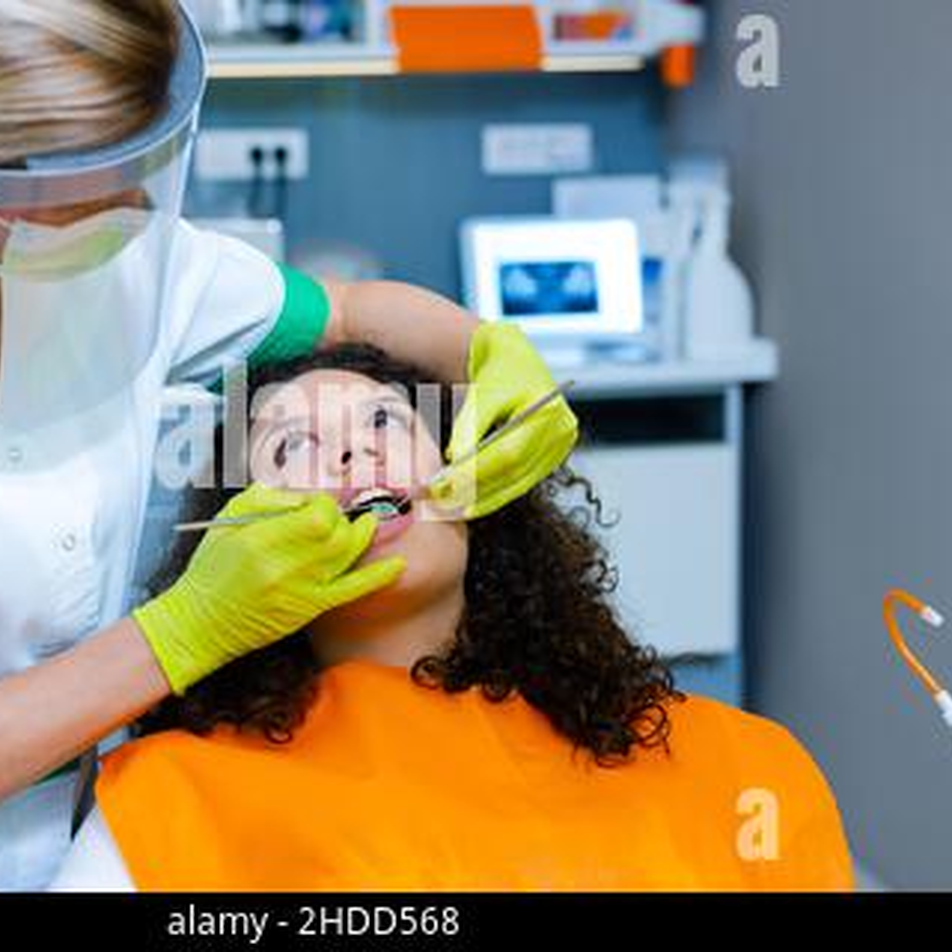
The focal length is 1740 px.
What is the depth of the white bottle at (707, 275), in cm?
284.6
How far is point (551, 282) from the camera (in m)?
3.018
